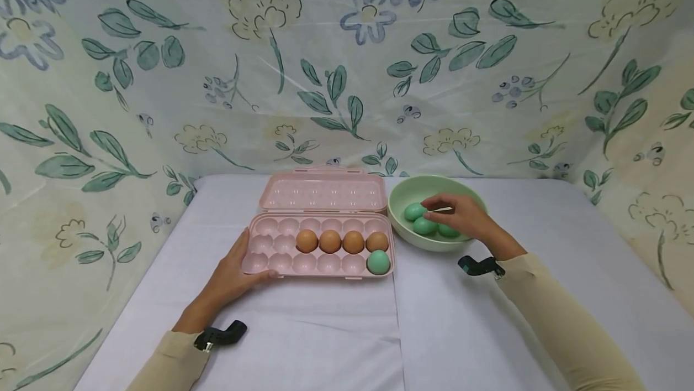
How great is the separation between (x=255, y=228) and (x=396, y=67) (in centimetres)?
47.0

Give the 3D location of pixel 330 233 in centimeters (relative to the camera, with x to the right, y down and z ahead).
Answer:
(-3.4, 8.5, 52.9)

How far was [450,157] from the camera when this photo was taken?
2.246ft

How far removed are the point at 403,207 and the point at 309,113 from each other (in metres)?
0.32

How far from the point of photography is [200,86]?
535 millimetres

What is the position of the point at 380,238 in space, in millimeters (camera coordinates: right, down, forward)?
(67, 96, 524)

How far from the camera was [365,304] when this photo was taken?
47.0 centimetres

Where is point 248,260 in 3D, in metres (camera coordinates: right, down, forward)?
(-0.198, 0.145, 0.517)

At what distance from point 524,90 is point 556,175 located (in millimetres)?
357

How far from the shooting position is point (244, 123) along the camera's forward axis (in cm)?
60.0

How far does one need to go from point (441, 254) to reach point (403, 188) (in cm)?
17.7

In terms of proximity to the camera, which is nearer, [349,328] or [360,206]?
[349,328]

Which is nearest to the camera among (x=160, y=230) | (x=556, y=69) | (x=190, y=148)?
(x=556, y=69)

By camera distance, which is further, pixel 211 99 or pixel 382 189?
pixel 382 189

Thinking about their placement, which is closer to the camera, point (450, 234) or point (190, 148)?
point (450, 234)

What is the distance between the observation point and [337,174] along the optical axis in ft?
2.32

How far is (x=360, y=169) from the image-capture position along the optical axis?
0.71 meters

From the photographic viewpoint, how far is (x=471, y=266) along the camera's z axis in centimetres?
44.7

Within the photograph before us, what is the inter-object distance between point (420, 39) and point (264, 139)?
408mm

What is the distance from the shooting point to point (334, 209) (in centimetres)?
58.7

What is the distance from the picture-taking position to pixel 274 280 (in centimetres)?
48.8

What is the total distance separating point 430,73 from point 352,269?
1.506ft

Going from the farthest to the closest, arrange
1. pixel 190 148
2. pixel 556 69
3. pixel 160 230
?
pixel 190 148 > pixel 160 230 > pixel 556 69
